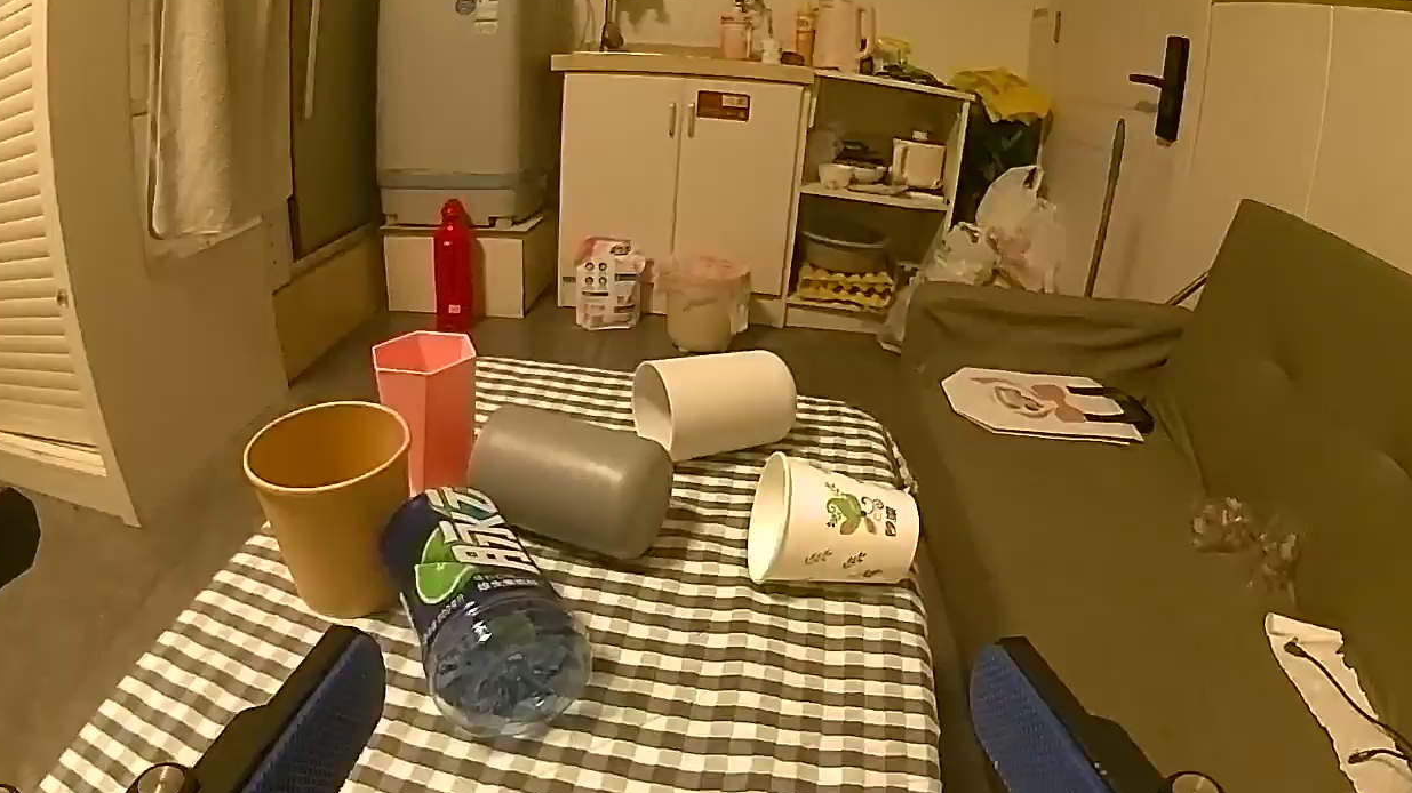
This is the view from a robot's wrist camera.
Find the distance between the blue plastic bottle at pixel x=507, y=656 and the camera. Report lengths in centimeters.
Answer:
About 26.4 cm.
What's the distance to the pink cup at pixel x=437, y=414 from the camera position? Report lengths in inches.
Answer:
The pink cup at pixel x=437, y=414 sits about 15.8 in away.
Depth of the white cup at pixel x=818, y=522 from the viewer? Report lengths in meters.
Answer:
I'd estimate 0.352 m.
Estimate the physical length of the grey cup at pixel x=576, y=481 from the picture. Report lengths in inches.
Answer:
close to 4.4 in
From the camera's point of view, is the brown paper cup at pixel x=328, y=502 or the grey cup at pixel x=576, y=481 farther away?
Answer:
The grey cup lies farther out.
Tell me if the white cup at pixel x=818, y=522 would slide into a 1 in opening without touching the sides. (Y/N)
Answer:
N.
